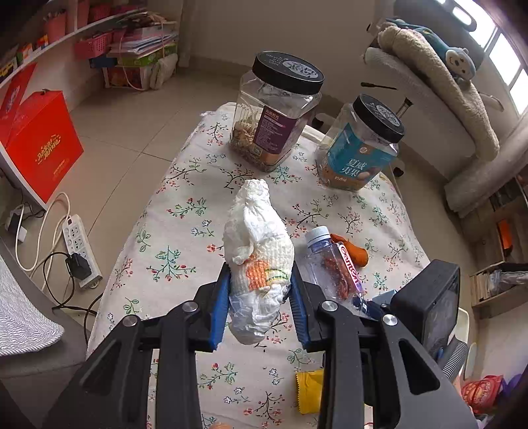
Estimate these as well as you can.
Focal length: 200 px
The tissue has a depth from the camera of ten centimetres.
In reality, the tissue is three centimetres wide.
